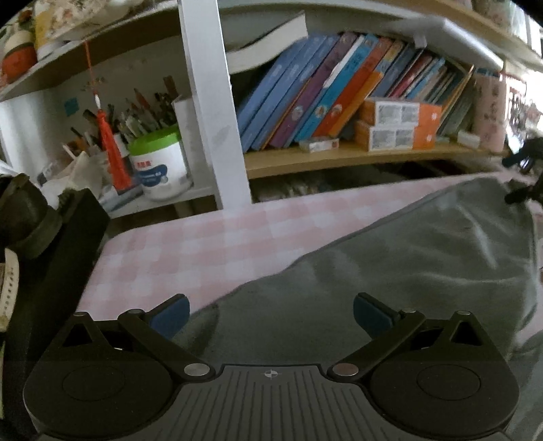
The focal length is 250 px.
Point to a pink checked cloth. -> (x=204, y=244)
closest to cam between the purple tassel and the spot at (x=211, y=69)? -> no purple tassel in this image
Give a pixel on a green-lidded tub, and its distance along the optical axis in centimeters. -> (x=160, y=163), 33.8 centimetres
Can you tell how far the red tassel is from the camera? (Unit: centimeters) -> 28.1
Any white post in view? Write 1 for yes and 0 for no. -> 1
